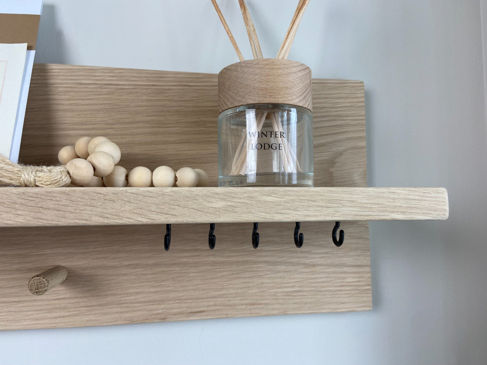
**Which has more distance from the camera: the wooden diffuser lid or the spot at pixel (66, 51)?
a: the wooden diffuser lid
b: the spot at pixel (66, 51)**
b

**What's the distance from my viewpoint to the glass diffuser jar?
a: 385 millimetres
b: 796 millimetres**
a

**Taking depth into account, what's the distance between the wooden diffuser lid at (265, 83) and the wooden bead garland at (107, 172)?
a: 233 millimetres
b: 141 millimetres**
b

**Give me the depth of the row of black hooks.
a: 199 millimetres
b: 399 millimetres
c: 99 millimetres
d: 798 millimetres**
b

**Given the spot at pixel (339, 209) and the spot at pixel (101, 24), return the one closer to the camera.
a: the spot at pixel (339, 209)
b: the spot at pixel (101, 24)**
a

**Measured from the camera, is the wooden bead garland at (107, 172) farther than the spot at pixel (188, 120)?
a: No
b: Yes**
a

